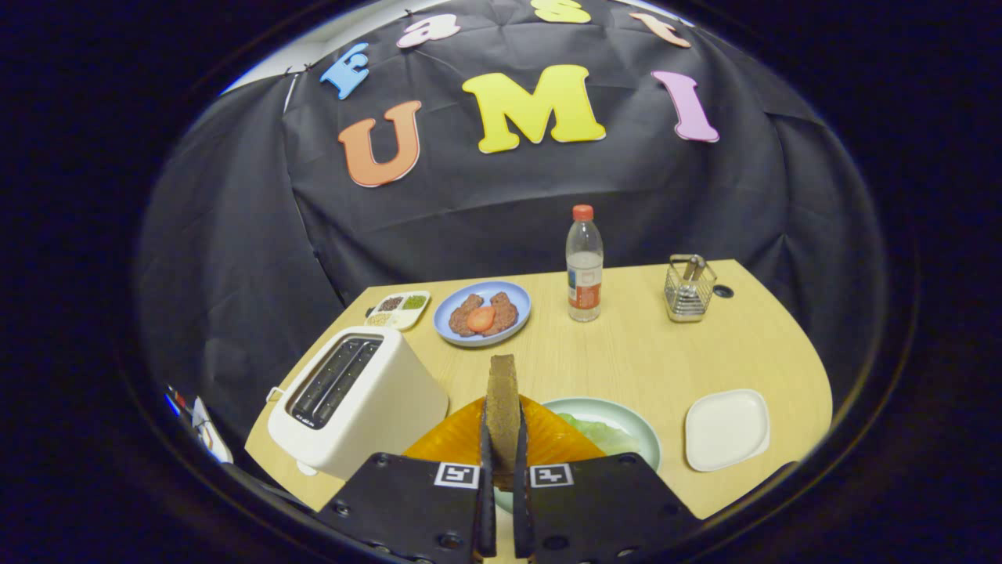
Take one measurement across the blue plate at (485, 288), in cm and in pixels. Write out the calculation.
True span ≈ 21.8 cm
Edges: (436, 329), (530, 298)
Span in pixels = √((530 - 436)² + (329 - 298)²) = 99 px
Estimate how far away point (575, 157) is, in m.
0.599
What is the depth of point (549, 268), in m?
0.792
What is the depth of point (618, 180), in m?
0.607
